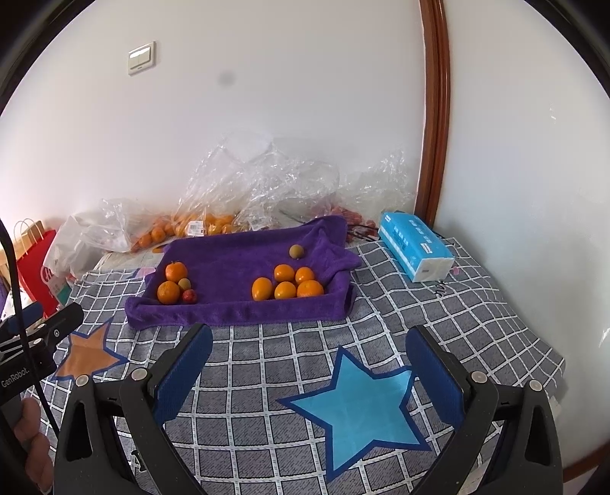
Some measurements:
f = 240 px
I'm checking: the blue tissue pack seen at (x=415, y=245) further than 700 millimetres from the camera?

no

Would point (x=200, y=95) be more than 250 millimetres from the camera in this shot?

yes

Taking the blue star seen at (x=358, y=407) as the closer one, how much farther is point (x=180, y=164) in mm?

~302 millimetres

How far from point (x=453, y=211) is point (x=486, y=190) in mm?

~141 millimetres

